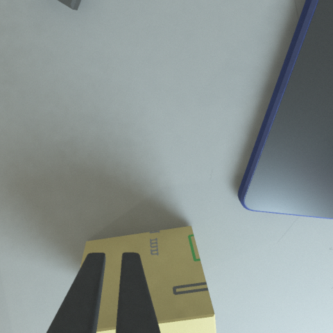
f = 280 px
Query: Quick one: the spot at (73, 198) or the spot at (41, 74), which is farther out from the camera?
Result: the spot at (73, 198)
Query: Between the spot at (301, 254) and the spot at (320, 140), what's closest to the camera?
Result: the spot at (320, 140)
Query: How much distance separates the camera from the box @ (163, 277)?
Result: 5.8 in
